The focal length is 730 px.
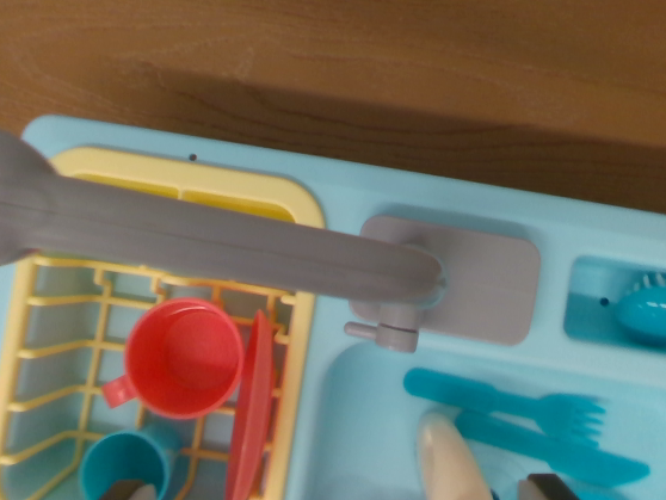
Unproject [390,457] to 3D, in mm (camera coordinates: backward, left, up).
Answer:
(-407, -32, -115)

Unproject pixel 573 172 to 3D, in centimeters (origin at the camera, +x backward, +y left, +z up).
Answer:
(-45.1, -14.9, 4.8)

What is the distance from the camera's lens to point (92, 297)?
40.0cm

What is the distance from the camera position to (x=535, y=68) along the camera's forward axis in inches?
17.78

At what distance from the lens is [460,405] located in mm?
406

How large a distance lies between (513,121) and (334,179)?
15.4cm

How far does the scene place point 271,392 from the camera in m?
0.334

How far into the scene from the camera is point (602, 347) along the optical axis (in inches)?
13.64

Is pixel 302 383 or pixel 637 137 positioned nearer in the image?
pixel 302 383

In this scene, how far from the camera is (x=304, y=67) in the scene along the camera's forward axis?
0.456m

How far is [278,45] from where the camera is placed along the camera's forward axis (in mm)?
457

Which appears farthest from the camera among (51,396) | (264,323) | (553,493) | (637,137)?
(637,137)

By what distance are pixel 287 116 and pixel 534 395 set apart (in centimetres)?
22.2

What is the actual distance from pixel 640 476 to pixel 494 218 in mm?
171

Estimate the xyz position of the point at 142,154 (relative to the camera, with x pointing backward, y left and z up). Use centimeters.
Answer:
(-36.1, 9.4, 4.7)

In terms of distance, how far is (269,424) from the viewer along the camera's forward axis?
0.348m

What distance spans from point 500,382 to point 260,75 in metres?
0.235

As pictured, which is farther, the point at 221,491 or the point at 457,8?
the point at 457,8

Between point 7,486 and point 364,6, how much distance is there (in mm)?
334

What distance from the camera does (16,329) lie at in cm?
34.7

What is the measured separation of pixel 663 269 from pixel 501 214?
84 mm

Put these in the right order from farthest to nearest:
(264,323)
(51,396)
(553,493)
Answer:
1. (51,396)
2. (264,323)
3. (553,493)
